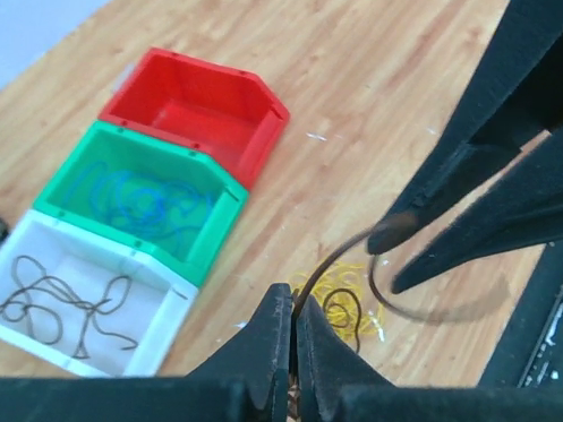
distance from point (470, 62) to the red bin near (261, 139) is roughly 0.320 m
The distance from the camera to the red bin near (261, 139) comes out to 0.565 m.
A string stretched from the green bin near (215, 230) to the white bin near (165, 318) would measure 0.104 m.
